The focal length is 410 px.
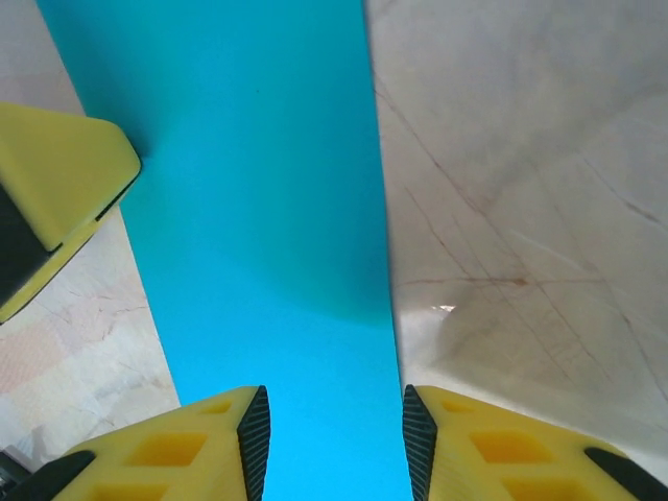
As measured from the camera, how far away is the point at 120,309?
171mm

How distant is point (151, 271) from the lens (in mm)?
147

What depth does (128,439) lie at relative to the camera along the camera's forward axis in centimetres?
6.7

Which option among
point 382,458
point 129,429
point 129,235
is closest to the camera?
point 129,429

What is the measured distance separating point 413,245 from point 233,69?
5.9cm

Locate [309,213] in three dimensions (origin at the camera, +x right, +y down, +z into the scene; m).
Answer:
(-0.005, -0.010, 0.101)

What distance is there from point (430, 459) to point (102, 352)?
18.0 cm

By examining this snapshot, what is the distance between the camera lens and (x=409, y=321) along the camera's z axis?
99 millimetres

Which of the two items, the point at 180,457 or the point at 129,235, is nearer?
the point at 180,457

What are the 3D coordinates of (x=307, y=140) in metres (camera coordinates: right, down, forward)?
(-0.005, -0.025, 0.093)

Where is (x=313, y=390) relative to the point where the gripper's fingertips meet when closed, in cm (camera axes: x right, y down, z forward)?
(-0.6, 0.8, 3.5)

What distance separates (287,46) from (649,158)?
2.74 inches

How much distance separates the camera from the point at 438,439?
6.6 centimetres

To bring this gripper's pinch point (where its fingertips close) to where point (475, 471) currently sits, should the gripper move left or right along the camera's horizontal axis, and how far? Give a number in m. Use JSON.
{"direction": "right", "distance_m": 0.019}

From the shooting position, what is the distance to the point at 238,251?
0.393ft

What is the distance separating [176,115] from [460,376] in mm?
100

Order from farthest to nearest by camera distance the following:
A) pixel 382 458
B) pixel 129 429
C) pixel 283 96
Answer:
1. pixel 382 458
2. pixel 283 96
3. pixel 129 429

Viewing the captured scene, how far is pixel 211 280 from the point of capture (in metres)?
0.13

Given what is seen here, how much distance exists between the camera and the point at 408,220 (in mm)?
89

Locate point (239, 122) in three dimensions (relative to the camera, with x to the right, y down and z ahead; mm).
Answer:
(-22, -32, 101)

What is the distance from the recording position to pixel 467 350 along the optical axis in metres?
0.09

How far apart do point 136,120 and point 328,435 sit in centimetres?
11.4

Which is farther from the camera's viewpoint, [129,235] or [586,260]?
[129,235]

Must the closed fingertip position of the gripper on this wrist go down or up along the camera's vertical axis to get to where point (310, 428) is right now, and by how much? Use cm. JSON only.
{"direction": "down", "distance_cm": 2.4}

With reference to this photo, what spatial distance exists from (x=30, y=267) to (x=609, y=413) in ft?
0.41

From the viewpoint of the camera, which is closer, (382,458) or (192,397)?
(382,458)

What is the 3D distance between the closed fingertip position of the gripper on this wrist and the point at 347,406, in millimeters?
32
